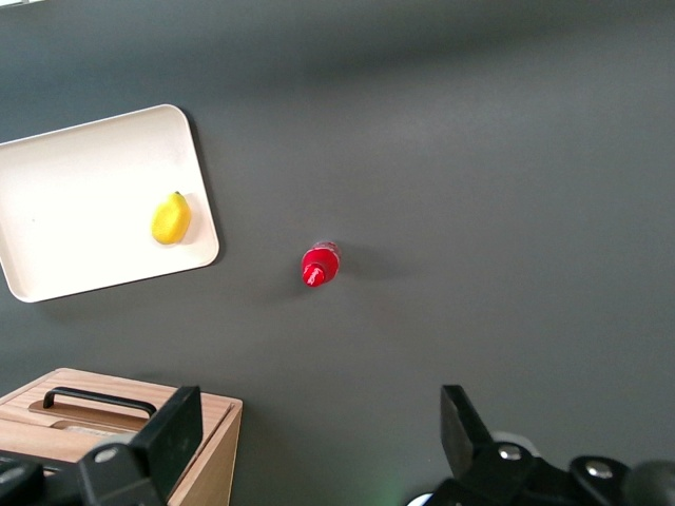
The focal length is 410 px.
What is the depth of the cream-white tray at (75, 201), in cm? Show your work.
True size ≈ 26.4 cm
Edge pixels: (80, 126), (117, 284)
Apparent size = √((117 - 80)² + (284 - 126)²) = 162 px
Depth = focal length · true size / apparent size = 410 · 26.4 / 162 = 66.8 cm
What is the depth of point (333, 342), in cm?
69.2
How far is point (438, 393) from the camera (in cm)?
70.0
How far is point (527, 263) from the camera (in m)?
0.667
